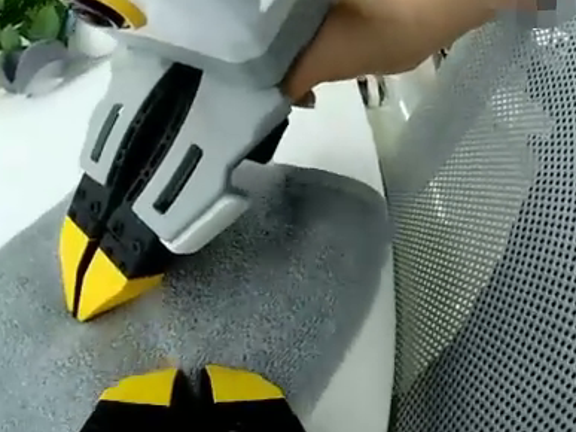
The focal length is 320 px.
Give me the range from the camera to the point at (226, 75). In inches, please. Tell me briefly. -> 3.4 inches, roughly.
Give me the range from the camera to the point at (414, 155). In inches, please. Tell me briefly. -> 8.1 inches, roughly.
Give me the range from the camera to the point at (76, 51). In inches, please. Tell me briefly. -> 17.1 inches, roughly.
Give me the range from the camera to the point at (244, 124). In inches, please. Tell me briefly. -> 3.7 inches, roughly.
Give me the range from the camera to the point at (421, 346). In inches, please. Tell me briefly. -> 5.3 inches, roughly.
Give me the range from the camera to the point at (61, 12). In inches, please. Tell me briefly. -> 13.6 inches, roughly.
